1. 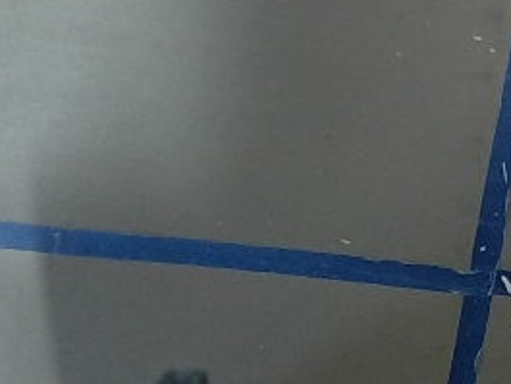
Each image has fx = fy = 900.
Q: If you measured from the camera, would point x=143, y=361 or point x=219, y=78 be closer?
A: point x=219, y=78
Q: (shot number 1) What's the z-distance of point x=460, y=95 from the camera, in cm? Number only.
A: 27.5
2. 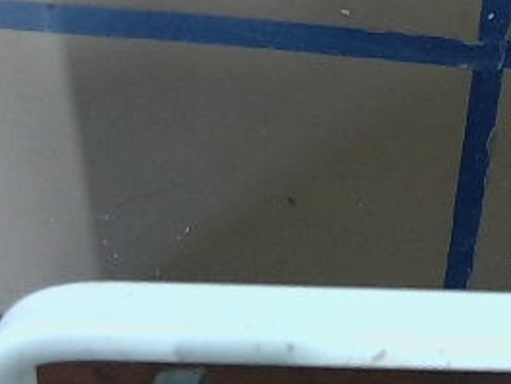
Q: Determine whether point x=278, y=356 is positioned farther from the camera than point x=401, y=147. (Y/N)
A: N
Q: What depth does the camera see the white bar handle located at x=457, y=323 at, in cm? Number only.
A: 14.1
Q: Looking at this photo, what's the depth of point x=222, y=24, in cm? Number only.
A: 29.0
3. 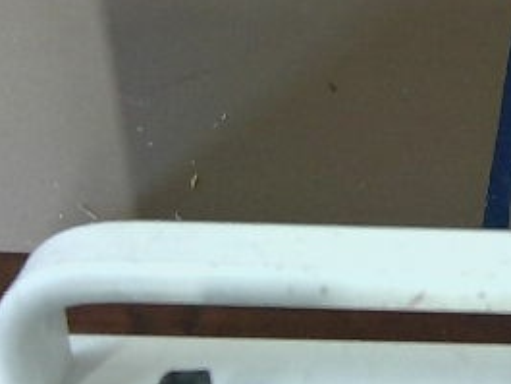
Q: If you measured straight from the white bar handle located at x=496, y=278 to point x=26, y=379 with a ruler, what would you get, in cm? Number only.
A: 8.4
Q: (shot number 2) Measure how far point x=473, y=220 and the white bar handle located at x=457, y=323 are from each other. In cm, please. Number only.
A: 17.4
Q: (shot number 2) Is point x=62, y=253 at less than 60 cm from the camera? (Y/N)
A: Y
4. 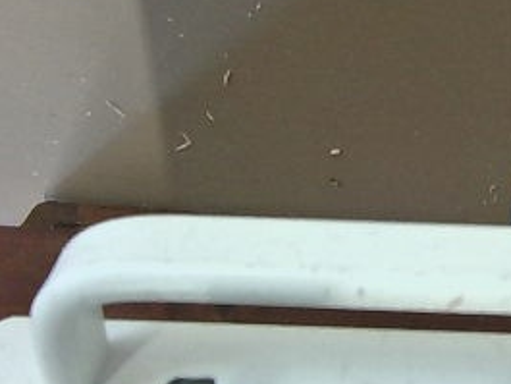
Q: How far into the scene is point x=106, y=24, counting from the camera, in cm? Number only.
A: 30.9
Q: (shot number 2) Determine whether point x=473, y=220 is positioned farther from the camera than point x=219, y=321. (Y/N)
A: Y
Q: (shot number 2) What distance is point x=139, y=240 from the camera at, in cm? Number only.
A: 33.5
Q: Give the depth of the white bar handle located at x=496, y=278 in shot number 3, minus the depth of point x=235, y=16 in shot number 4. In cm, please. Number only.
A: -15.7
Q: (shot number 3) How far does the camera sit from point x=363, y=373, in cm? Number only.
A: 17.4
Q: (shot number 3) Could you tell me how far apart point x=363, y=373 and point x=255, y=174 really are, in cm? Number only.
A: 15.7
